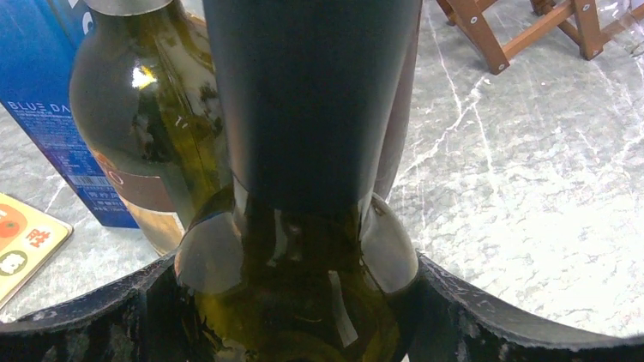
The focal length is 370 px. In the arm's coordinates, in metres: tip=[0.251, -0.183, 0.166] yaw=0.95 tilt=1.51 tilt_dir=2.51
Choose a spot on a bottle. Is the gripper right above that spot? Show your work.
Bottle: pixel (143, 94)
Spot straight below the gripper: (287, 351)
Offset right in the image ≈ -0.060 m
Offset up in the image ≈ 0.034 m
Image right, in the arm's axes = (cos(yaw), sin(yaw)) = (cos(0.95), sin(0.95)) = (0.582, 0.813)
Image up, in the arm's axes = (-sin(yaw), cos(yaw)) = (-0.813, 0.582)
Move = offset right × image right + offset up × image up = -0.060 × (0.582, 0.813) + 0.034 × (-0.813, 0.582) = (-0.063, -0.029) m
Goal = tip + move = (0.251, -0.183) + (-0.063, -0.029) = (0.188, -0.212) m
Distance to move = √((-0.063)² + (-0.029)²) = 0.069 m
Lined up (within 0.02 m)? 0.069 ≥ 0.02, so no
